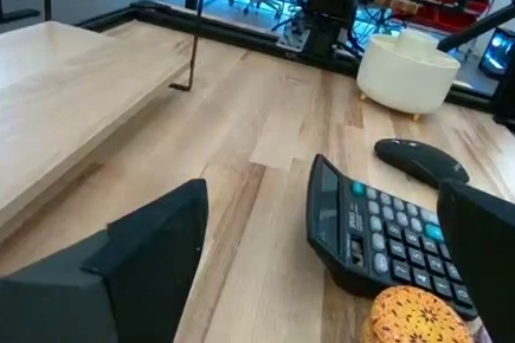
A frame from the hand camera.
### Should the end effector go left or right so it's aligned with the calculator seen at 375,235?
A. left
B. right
B.

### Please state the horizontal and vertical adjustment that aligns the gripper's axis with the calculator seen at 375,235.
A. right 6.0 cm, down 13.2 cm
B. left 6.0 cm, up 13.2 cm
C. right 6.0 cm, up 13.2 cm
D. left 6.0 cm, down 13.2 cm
A.

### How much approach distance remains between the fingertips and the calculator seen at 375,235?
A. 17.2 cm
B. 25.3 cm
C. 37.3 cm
A.

